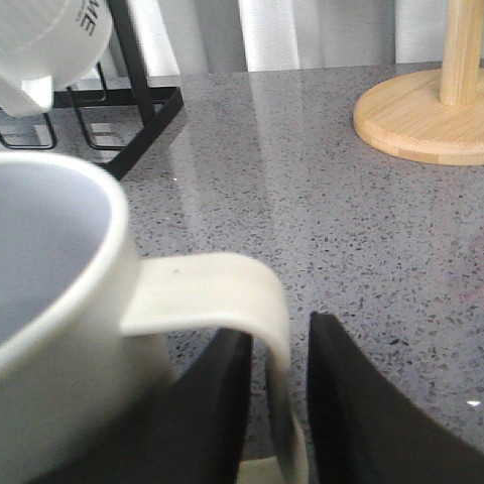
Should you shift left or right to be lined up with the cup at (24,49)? Easy: left.
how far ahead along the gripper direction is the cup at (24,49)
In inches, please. Approx. 7.1 in.
